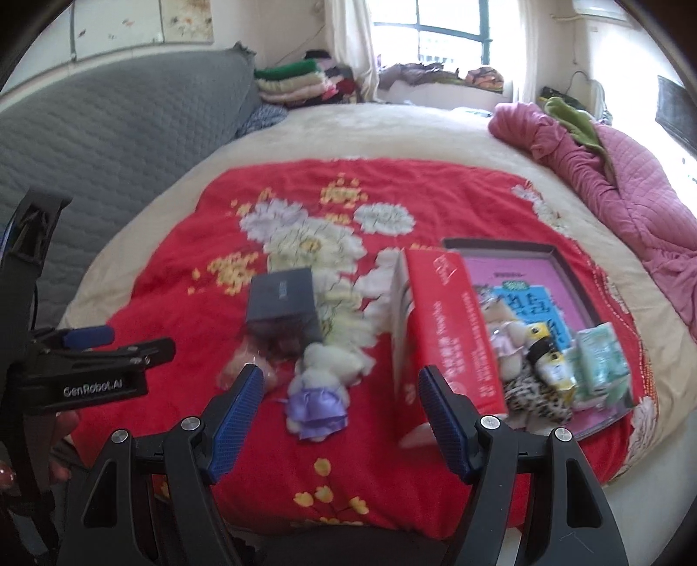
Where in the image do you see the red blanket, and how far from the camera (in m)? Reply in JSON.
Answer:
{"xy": [174, 331], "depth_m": 0.311}

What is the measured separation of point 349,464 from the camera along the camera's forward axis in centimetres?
20.8

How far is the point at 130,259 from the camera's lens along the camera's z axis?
443 mm

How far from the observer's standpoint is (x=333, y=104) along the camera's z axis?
4.831ft

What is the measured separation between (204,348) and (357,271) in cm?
22.8

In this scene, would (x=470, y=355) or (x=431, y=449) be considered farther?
(x=431, y=449)

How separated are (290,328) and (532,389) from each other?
0.246 meters

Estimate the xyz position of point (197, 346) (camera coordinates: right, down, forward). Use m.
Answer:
(-0.183, 0.060, 0.301)

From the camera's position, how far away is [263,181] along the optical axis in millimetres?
579

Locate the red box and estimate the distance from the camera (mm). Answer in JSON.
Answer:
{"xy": [444, 331], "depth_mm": 202}

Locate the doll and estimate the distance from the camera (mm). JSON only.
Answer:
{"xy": [320, 392], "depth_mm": 230}

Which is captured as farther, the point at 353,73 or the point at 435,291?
the point at 353,73

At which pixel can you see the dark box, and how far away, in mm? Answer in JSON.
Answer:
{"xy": [282, 301], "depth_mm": 269}

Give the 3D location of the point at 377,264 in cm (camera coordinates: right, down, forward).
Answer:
(4.7, -4.8, 37.6)

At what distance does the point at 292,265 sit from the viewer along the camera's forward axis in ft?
1.270

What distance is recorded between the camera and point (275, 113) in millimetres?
1257

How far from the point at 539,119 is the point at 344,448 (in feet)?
3.866

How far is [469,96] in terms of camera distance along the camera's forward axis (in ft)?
6.539

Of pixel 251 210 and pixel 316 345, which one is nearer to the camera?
pixel 316 345

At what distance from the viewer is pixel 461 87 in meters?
1.943

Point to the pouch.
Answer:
[233,368]

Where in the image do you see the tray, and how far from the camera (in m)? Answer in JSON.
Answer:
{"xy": [566, 269], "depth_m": 0.321}

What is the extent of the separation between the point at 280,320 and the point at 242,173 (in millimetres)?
525
